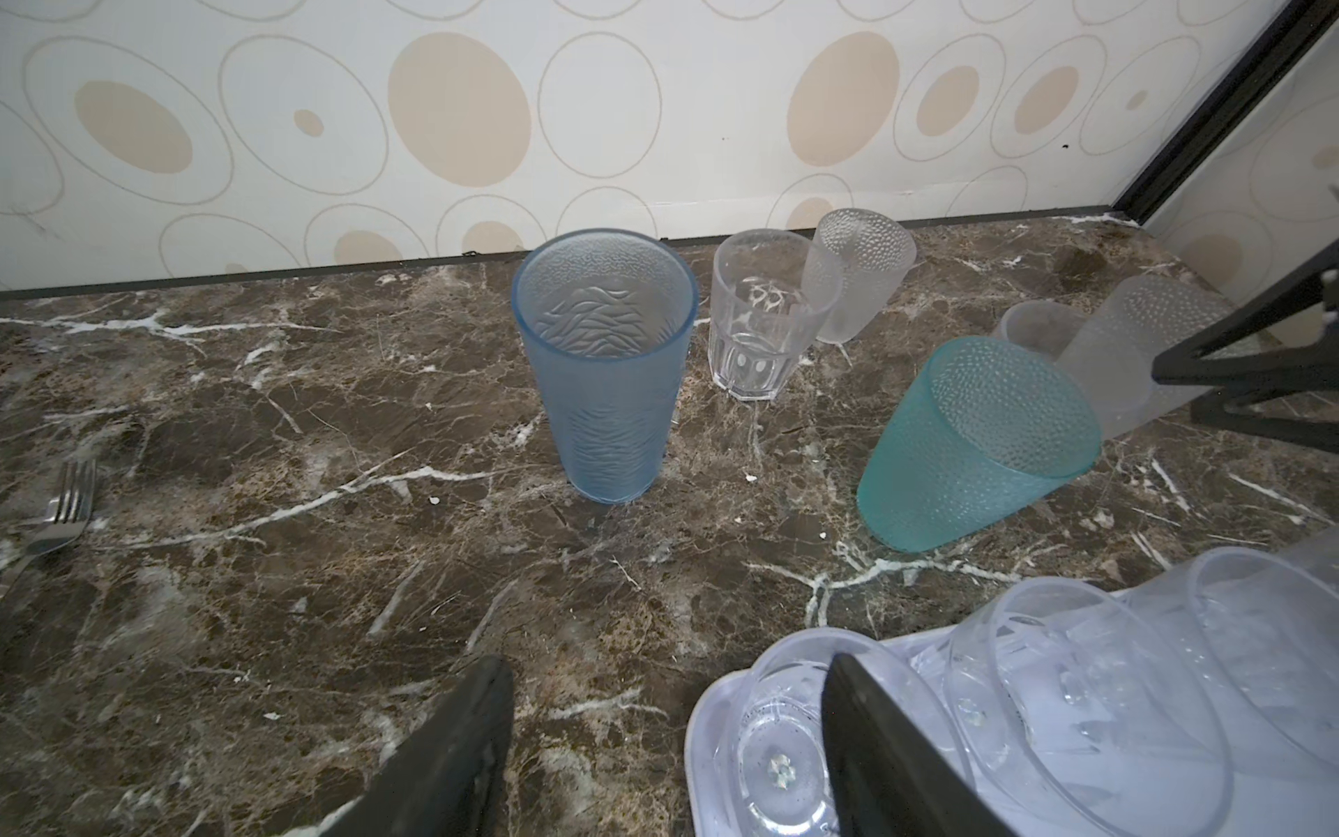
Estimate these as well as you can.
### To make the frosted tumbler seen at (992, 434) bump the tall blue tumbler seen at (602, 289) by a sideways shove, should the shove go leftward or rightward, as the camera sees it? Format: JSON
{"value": "leftward"}

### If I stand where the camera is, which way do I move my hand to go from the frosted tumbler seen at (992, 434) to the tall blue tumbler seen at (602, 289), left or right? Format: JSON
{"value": "left"}

